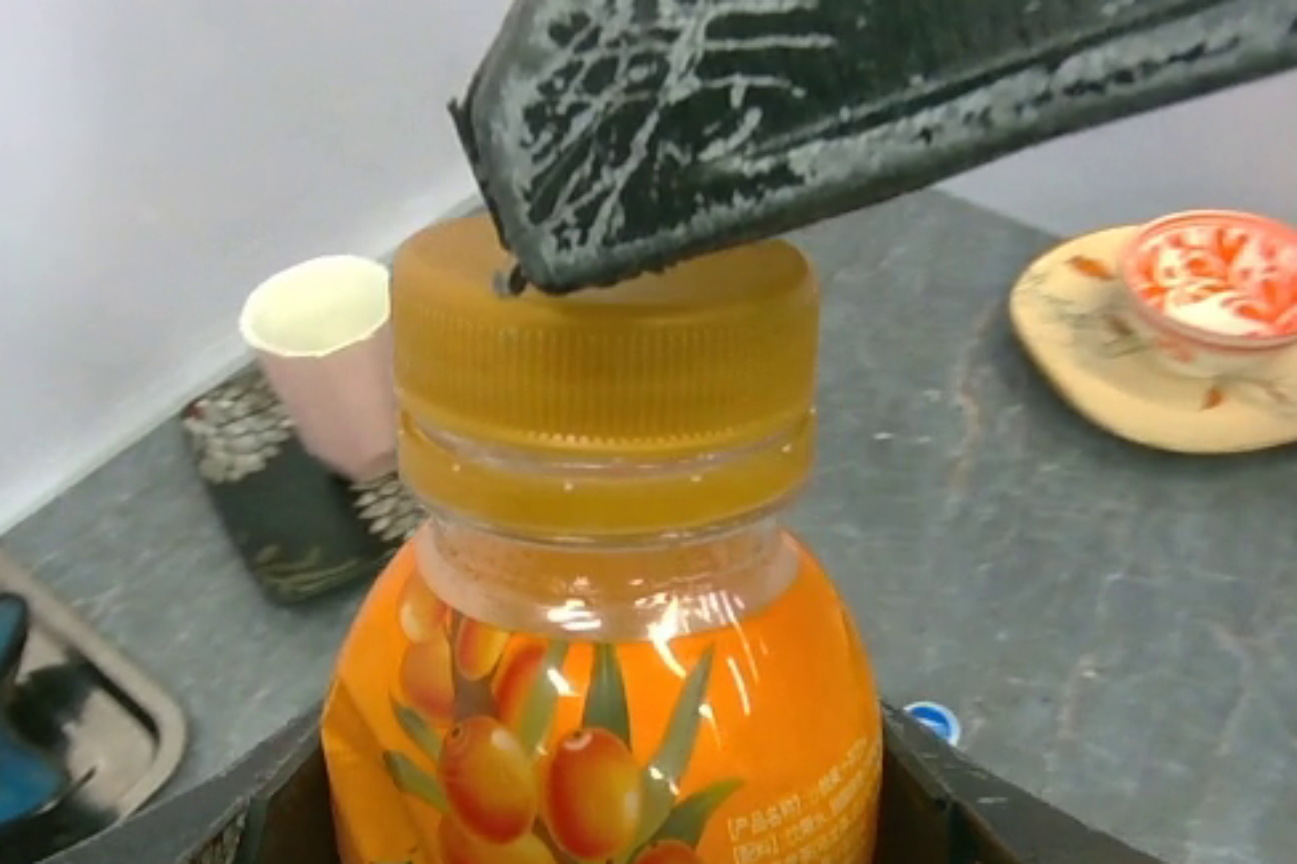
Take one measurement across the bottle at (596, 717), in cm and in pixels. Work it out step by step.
Actual span ~ 5.7 cm
Opposite edges: (322, 717), (875, 717)
Span in the image = 875 - 322 = 553 px
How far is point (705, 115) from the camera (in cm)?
6.2
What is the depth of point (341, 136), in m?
0.72
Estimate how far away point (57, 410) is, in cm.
66.3
